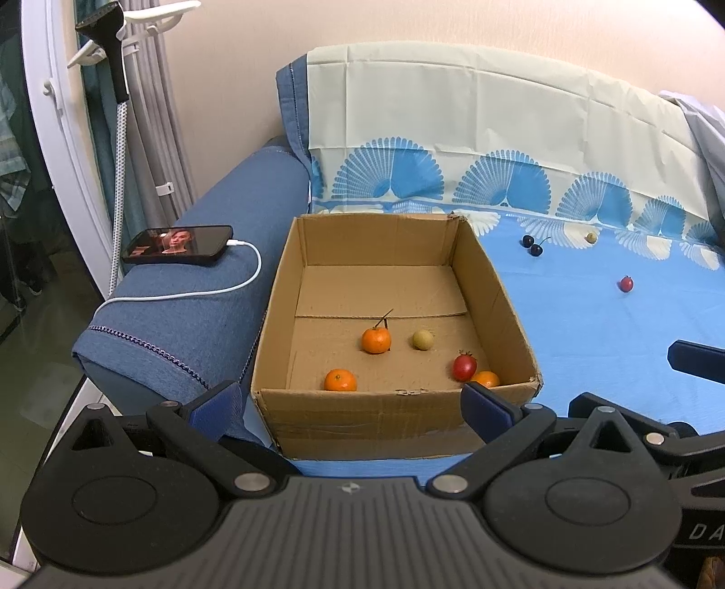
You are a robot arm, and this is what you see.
Taking the spot at (508, 66) as the reference, the spot at (621, 196) is farther away by 9.8 centimetres.
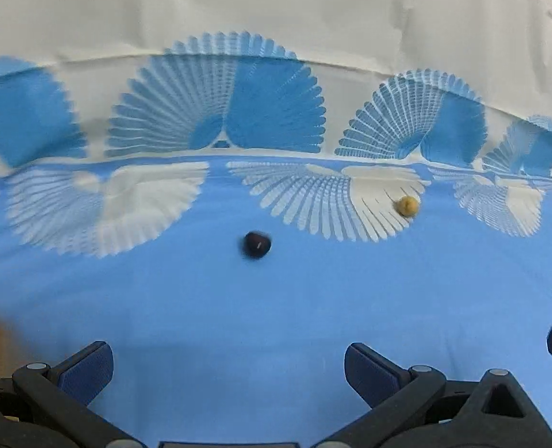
Taking the spot at (75, 383) as the reference, the spot at (448, 67) is farther away by 34.4 centimetres.
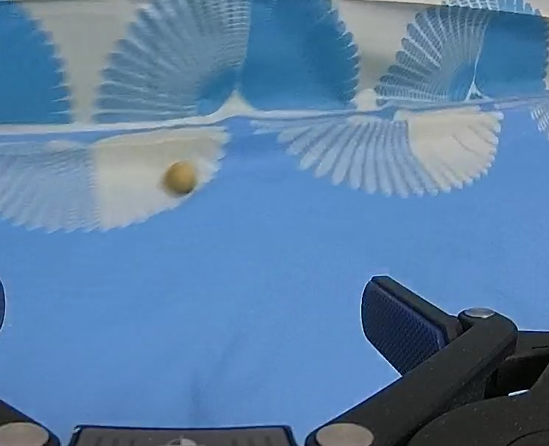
Taking the spot at (315, 309) as the reference, the spot at (534, 102) is farther away by 24.1 centimetres.
